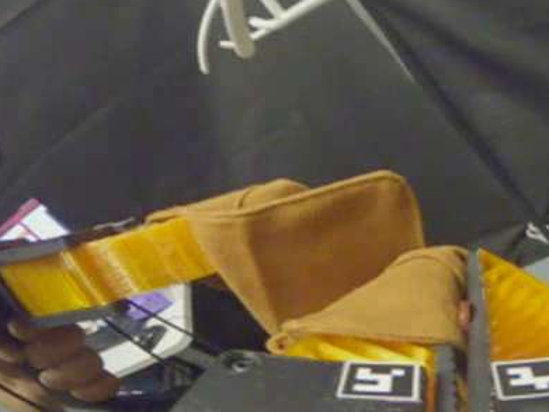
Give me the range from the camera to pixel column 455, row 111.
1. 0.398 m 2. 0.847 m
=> 2. 0.847 m
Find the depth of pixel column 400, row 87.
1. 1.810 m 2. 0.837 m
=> 2. 0.837 m
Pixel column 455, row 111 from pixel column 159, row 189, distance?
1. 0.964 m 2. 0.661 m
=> 1. 0.964 m
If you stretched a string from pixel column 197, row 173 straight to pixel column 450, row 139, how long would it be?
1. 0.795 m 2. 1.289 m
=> 1. 0.795 m
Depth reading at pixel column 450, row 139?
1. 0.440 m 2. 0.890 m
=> 2. 0.890 m
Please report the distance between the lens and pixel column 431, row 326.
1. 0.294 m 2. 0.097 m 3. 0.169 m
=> 2. 0.097 m
